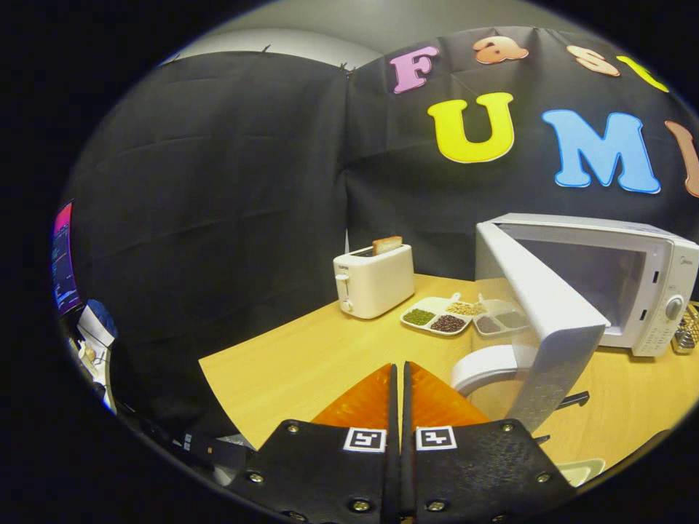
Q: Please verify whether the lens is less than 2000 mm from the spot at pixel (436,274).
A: yes
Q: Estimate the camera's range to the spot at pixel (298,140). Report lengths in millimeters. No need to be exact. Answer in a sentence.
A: The camera is 822 mm from the spot at pixel (298,140).
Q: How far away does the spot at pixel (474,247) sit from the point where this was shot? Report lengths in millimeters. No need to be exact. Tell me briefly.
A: 697 mm or so.
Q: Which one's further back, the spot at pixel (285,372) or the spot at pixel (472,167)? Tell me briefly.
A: Probably the spot at pixel (472,167).
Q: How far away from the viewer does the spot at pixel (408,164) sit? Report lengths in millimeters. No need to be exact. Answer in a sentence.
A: It's about 793 mm away.
